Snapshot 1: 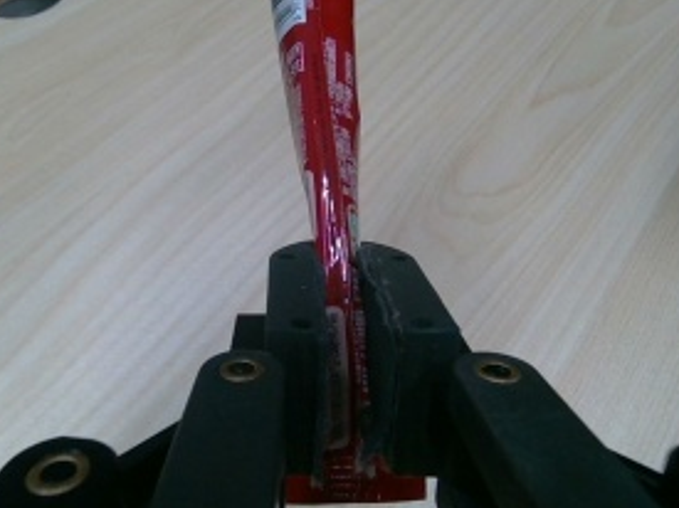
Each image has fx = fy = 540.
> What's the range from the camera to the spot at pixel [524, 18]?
approx. 31.1 centimetres
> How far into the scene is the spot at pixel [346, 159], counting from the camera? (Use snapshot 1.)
approx. 11.2 centimetres
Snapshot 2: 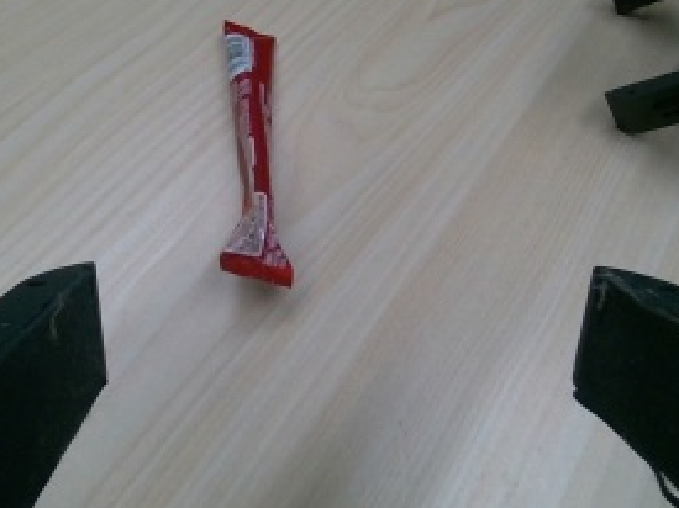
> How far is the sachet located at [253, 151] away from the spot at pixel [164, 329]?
approx. 7.5 centimetres
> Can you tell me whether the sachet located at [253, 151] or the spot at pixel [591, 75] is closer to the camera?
the sachet located at [253, 151]
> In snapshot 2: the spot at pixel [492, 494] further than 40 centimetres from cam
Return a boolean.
false
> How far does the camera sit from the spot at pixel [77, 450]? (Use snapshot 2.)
approx. 16.4 centimetres
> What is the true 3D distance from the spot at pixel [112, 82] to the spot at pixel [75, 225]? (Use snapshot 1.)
approx. 8.4 centimetres
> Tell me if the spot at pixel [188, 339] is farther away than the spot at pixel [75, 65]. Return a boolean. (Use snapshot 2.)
false
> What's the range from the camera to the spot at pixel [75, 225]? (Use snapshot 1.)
approx. 21.1 centimetres
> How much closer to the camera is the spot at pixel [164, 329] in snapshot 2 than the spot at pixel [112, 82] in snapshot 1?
6.5 centimetres
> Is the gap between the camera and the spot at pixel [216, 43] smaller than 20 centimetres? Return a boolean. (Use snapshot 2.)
false
